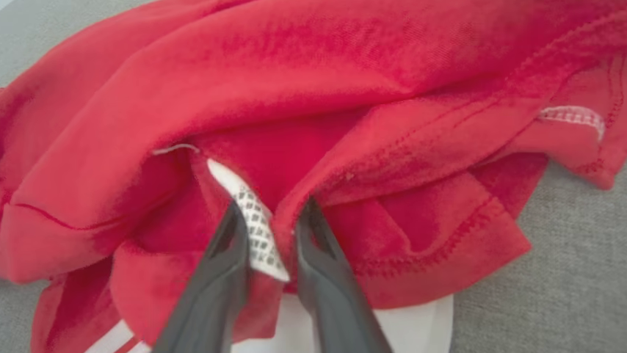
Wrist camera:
**Distance of point (358,134) from the lens?**
10.8 centimetres

**Does the red folds located at (366,52) fall at a range of less than 6 centimetres from the camera?**
No

**how far the red folds located at (366,52) from point (457,13)**
2.9 centimetres

**I'd like the distance from the camera to point (503,38).**
11.5 centimetres

**Estimate the camera's range to point (426,162).**
11.3 centimetres

**Would you say point (236,213) or point (457,13) is farther from the camera?**
Point (457,13)

